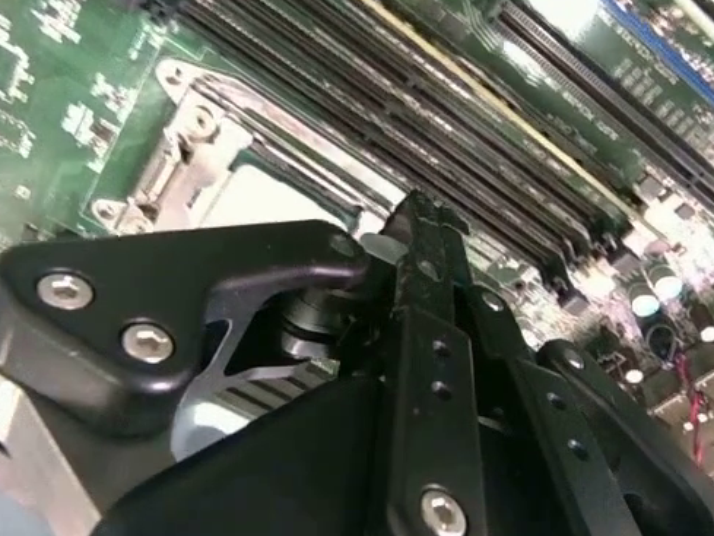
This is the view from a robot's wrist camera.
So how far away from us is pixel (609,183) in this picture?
Depth: 6.5 inches.
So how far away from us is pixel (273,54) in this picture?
Depth: 6.1 inches.
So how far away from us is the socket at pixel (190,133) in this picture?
Depth: 6.6 inches.
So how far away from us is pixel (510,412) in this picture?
Depth: 3.6 inches.
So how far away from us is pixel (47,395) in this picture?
Depth: 2.8 inches.
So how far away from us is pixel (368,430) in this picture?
Depth: 3.1 inches.
